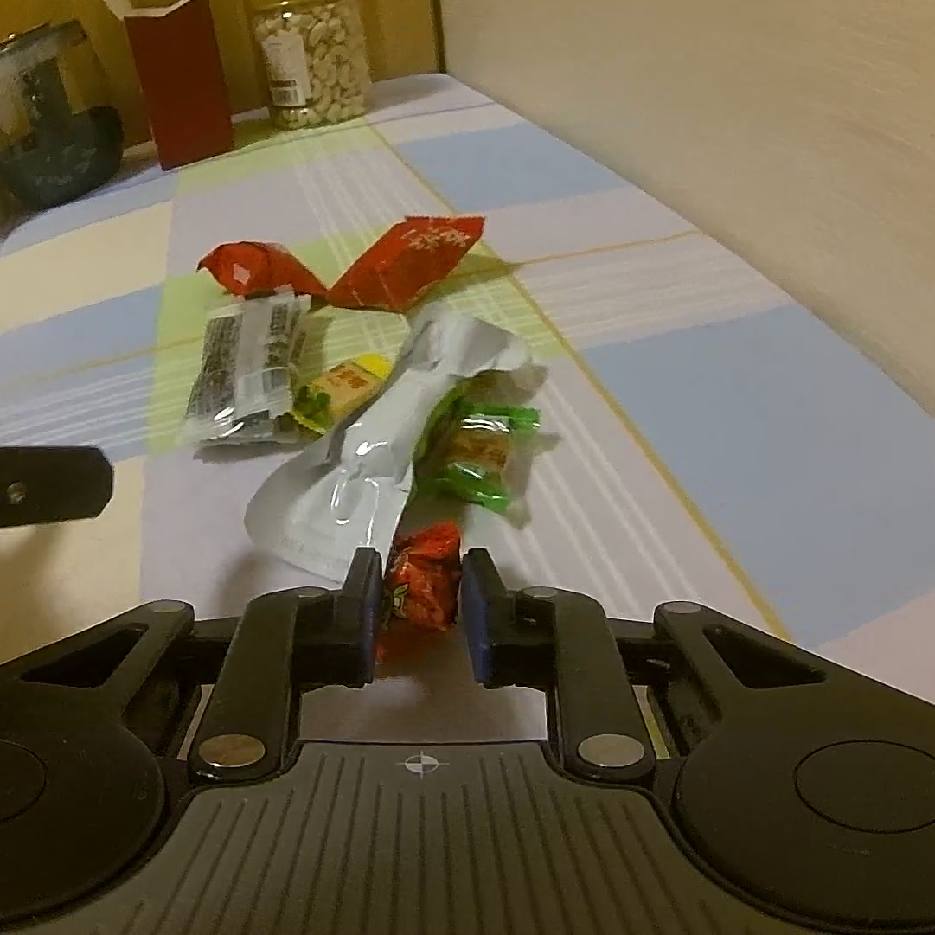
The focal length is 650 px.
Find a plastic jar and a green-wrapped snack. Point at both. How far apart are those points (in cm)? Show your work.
Plastic jar: at (309, 27), depth ≈ 48.0 cm
Green-wrapped snack: at (467, 460), depth ≈ 20.3 cm
Offset in the image plane ≈ 35.9 cm
Depth offset = 48.0 − 20.3 = 27.7 cm
Straight-line distance = √(offset in the image plane² + depth offset²) = √(35.9² + 27.7²) = 45.3 cm
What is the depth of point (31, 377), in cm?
29.4
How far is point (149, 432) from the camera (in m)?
0.248
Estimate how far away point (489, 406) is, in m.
0.213
